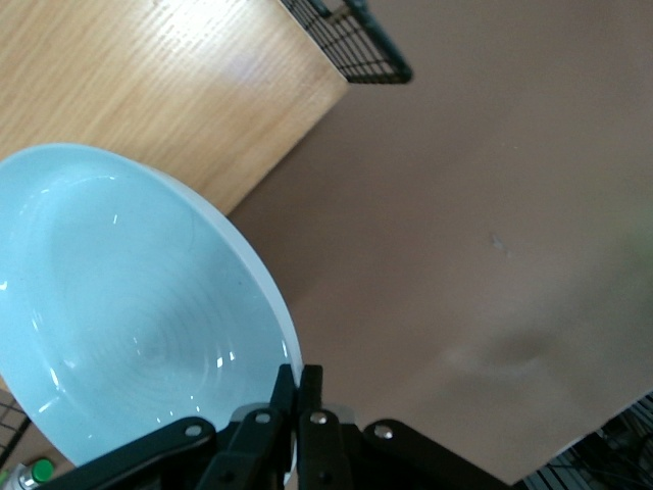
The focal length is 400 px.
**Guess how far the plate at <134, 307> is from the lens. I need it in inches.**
7.5 inches.

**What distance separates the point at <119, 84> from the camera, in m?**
0.196 metres.

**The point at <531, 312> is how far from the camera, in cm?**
51.4 centimetres.

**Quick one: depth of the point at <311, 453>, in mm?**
97 millimetres.

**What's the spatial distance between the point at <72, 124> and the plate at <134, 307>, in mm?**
99 millimetres.

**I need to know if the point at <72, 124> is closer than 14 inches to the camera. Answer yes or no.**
Yes.

